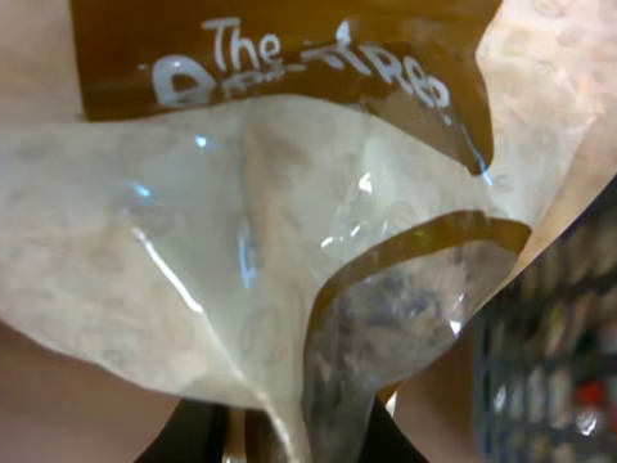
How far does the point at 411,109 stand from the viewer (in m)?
0.17

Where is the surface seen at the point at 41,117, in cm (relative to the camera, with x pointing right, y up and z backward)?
(-9.6, 4.1, -14.5)

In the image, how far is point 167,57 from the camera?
5.98 inches

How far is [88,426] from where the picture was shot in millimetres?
318

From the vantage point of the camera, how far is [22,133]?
0.471 ft

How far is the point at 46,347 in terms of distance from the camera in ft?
1.09

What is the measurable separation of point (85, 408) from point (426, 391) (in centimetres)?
27.7

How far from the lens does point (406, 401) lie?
34.8 cm

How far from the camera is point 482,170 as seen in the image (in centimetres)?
17.5

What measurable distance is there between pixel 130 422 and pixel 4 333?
0.13 metres

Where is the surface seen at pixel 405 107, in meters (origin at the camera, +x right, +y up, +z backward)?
(0.038, 0.049, -0.168)

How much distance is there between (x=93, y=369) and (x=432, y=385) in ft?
0.92

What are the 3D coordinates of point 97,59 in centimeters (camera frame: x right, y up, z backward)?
(-7.6, 6.1, -14.5)

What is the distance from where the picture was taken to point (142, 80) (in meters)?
0.15

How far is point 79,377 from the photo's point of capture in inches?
12.92
